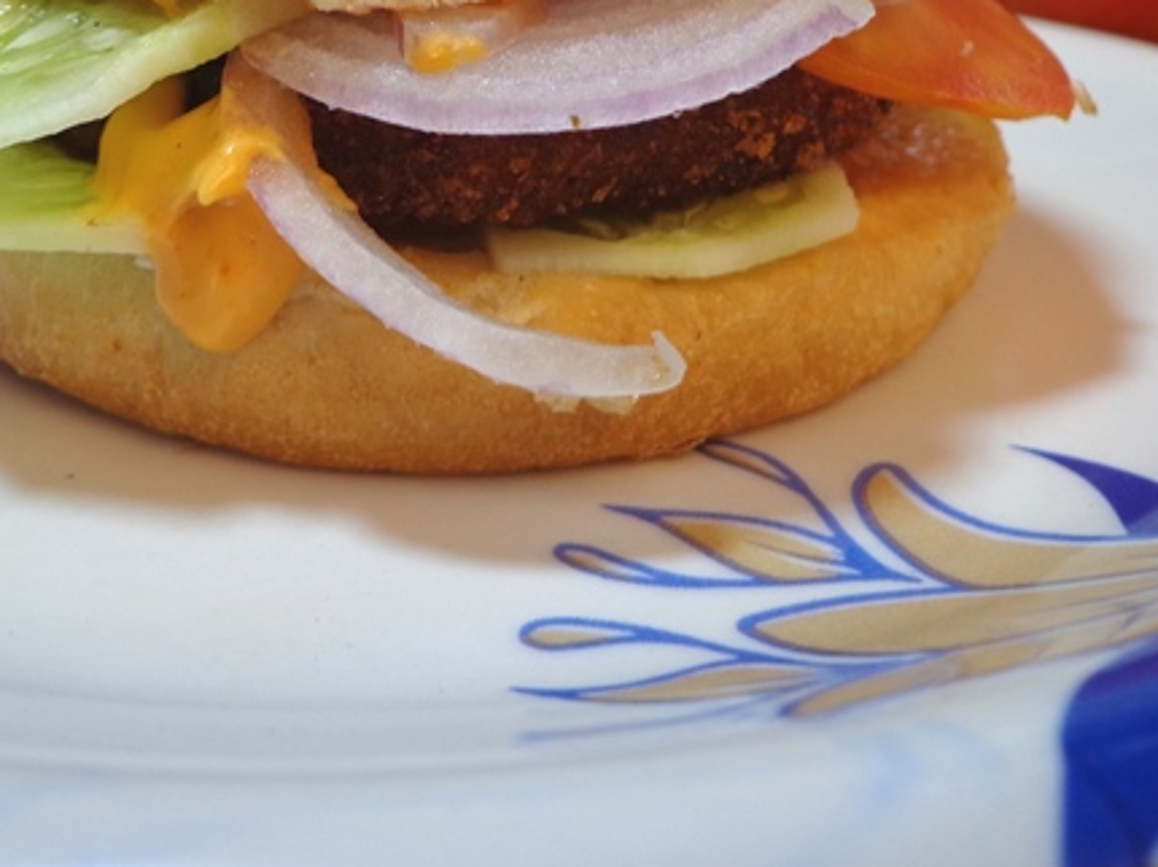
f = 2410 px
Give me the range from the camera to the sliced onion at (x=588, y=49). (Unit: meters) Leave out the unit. 0.213
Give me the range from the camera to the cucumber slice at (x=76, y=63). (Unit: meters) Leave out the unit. 0.214
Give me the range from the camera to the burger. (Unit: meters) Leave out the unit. 0.208
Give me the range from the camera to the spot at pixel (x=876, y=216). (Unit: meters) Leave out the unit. 0.239
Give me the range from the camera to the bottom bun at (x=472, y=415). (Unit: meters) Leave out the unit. 0.217
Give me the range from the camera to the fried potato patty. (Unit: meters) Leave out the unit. 0.223
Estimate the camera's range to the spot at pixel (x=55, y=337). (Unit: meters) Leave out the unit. 0.229
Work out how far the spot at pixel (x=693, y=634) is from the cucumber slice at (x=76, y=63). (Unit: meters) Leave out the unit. 0.073
